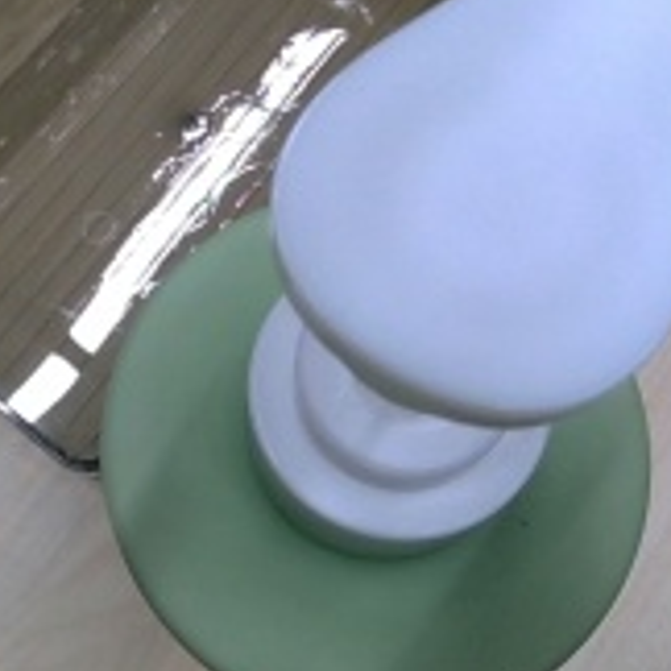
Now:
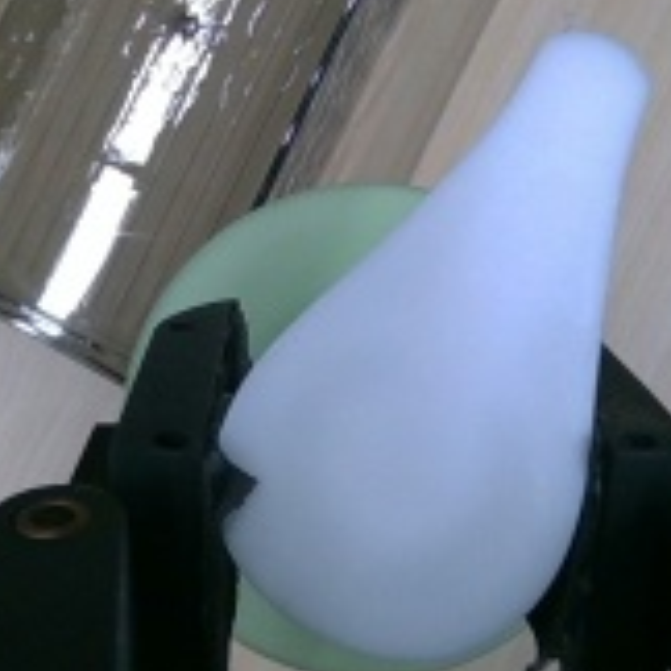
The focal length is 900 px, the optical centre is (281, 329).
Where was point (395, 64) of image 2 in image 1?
hidden
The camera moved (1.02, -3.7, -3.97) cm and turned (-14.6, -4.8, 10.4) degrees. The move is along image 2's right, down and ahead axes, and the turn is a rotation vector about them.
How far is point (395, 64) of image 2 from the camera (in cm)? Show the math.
Same point in image 1: hidden, so can't triangulate
Depth ≈ 35.2 cm
